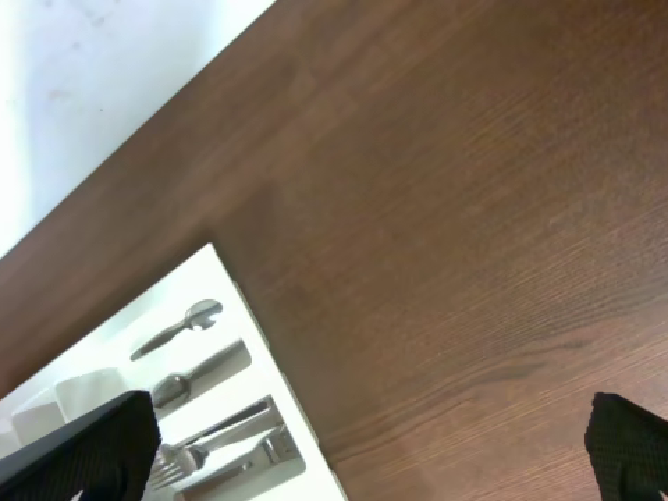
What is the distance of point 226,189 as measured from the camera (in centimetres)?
47.6

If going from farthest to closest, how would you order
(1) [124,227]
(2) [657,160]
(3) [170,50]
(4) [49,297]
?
(4) [49,297], (1) [124,227], (3) [170,50], (2) [657,160]

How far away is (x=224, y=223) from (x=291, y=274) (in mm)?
94

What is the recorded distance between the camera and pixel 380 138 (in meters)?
0.409

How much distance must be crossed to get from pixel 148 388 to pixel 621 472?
0.515 meters

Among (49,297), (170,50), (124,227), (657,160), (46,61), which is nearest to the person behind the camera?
(657,160)

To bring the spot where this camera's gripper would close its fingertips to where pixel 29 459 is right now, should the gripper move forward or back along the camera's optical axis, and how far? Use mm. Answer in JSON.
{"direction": "back", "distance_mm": 27}

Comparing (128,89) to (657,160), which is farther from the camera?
(128,89)

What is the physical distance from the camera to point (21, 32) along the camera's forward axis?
0.365 metres

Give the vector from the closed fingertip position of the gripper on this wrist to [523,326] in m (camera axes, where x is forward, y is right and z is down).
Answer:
(0.263, 0.148, 0.027)

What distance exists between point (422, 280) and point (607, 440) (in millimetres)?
309

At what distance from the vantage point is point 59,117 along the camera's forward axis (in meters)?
0.457

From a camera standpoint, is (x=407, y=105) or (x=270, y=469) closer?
(x=407, y=105)

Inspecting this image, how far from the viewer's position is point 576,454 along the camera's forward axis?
1.117 ft

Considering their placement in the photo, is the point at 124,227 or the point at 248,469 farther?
the point at 124,227

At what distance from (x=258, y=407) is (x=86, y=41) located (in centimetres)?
36.4

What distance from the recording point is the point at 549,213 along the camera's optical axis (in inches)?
13.80

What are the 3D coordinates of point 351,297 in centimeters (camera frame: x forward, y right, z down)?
(41.9, 1.7, 4.3)

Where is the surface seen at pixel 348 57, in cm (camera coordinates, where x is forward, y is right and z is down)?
(42.2, 1.4, -18.1)

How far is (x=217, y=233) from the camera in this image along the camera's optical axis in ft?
1.573

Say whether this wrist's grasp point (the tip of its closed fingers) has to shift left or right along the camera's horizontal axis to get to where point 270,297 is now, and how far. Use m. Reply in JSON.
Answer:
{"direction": "left", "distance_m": 0.069}

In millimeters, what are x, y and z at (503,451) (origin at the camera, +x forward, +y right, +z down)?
(363, 140, 167)

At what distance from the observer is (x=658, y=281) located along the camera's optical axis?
0.319m

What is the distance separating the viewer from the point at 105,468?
0.081m

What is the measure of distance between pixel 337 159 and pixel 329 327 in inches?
6.24

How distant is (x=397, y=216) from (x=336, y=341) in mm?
130

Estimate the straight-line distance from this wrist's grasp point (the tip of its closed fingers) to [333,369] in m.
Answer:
0.340
